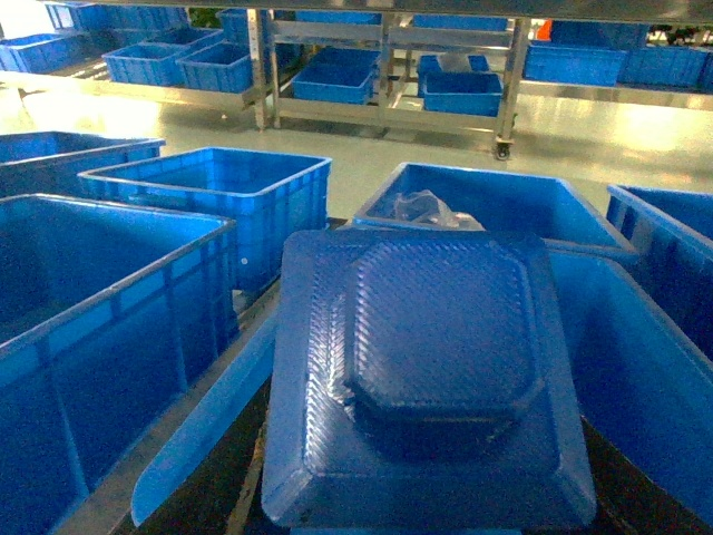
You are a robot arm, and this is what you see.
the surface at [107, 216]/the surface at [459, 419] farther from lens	The surface at [107, 216]
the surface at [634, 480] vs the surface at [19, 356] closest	The surface at [634, 480]
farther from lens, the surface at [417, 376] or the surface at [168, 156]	The surface at [168, 156]
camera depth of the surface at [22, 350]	286 millimetres
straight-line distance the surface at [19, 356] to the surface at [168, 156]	724 millimetres
